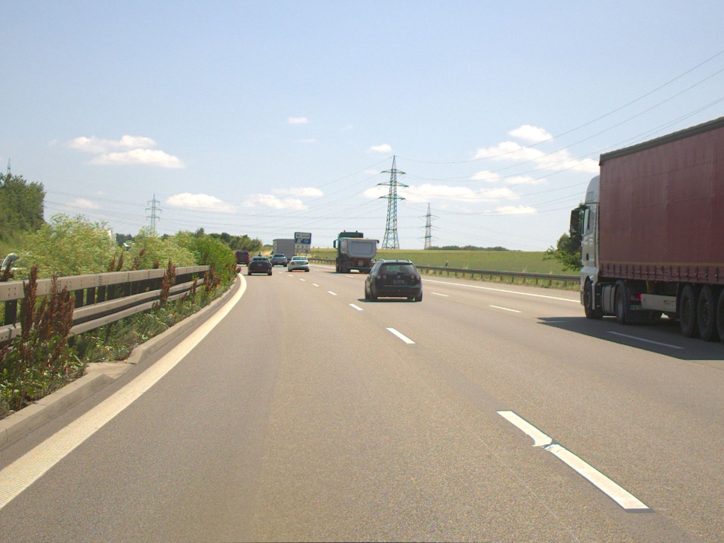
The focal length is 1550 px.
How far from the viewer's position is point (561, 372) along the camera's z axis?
21095 mm

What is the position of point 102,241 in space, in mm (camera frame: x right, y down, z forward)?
(-5095, -584, 30347)

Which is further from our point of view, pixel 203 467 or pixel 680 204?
pixel 680 204

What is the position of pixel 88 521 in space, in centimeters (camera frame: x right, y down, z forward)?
(-160, 145, 902)

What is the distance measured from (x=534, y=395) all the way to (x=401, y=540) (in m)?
9.72

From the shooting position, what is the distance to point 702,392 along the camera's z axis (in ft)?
60.2

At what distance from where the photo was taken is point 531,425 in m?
14.5

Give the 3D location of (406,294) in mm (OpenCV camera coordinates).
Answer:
(1471, 753, 51358)

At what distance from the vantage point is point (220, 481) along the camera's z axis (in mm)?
10707

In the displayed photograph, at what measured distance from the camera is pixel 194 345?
26.4 m

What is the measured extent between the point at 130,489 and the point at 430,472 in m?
2.31

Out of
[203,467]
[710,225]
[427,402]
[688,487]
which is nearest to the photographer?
[688,487]

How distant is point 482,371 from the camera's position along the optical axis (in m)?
21.4

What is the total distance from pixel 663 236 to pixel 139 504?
966 inches

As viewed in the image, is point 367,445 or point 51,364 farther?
point 51,364

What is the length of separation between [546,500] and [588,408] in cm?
654

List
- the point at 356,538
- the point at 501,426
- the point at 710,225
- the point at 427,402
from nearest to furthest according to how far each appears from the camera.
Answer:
the point at 356,538 < the point at 501,426 < the point at 427,402 < the point at 710,225

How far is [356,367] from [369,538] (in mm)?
13391

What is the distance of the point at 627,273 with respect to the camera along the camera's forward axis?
36094mm

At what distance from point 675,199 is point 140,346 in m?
13.1

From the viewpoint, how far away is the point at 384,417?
50.3 feet

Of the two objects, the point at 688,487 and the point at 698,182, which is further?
the point at 698,182

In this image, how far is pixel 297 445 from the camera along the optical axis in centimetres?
1278
